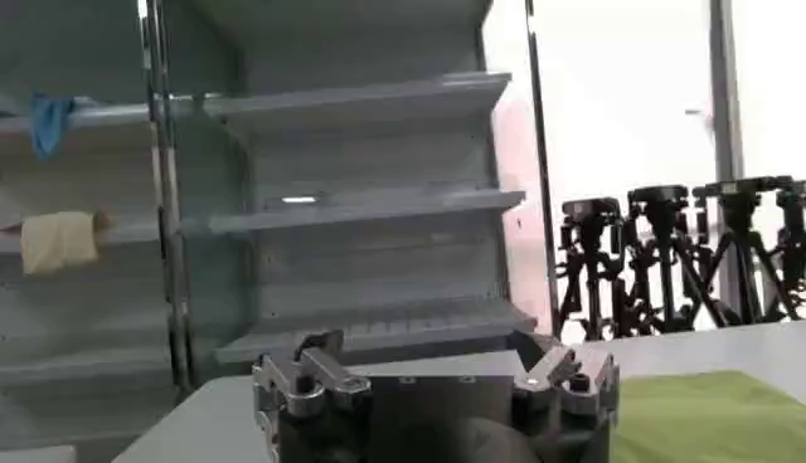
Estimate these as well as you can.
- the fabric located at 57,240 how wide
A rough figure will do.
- 18 centimeters
